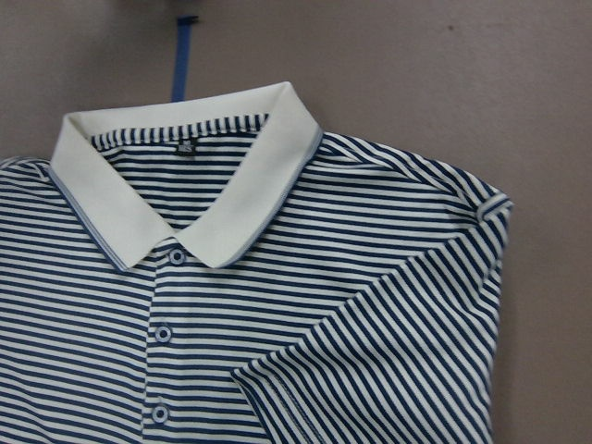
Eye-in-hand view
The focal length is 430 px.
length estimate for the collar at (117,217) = 165 mm
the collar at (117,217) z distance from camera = 291 mm
